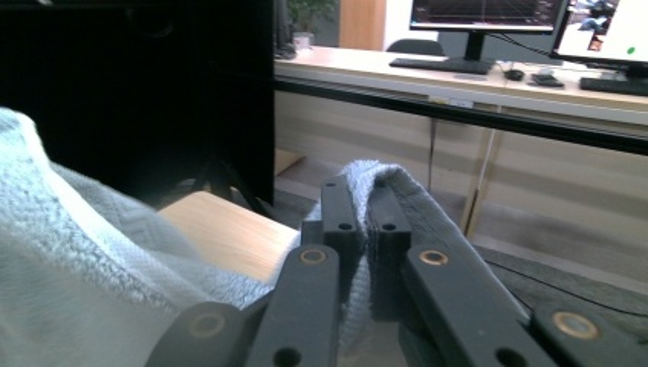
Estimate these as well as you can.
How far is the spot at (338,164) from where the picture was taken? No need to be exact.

1.7 meters.

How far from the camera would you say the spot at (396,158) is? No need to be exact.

1.5 meters.

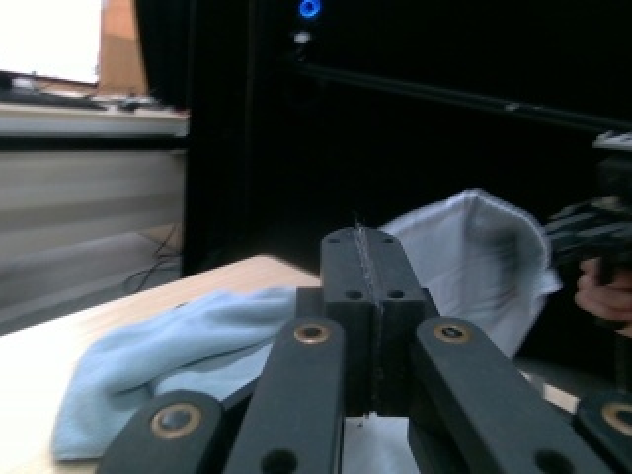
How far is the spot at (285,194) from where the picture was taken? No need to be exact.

1.7 meters.

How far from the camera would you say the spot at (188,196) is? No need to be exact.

1.5 meters.

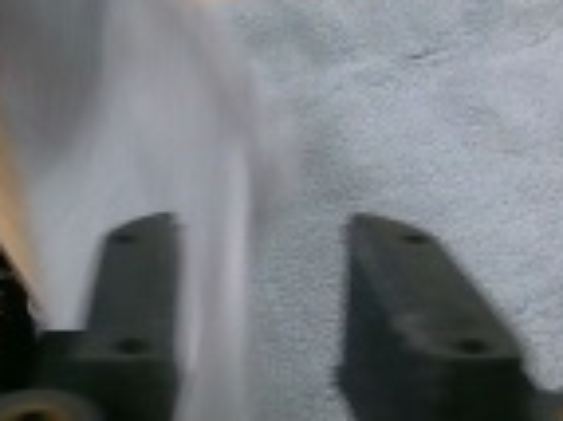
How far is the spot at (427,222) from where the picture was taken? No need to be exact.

0.3 meters.

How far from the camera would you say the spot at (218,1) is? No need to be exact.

0.4 meters.

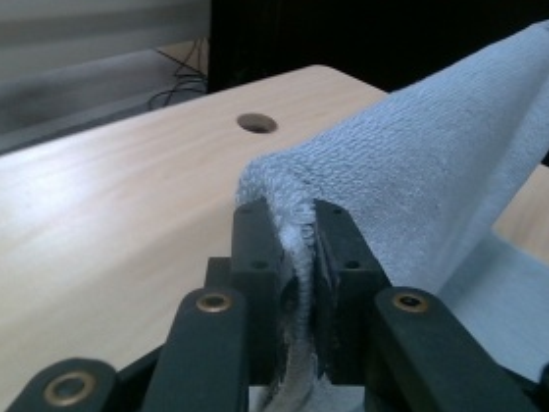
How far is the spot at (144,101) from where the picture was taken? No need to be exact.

1.8 meters.

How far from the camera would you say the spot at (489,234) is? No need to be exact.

0.4 meters.

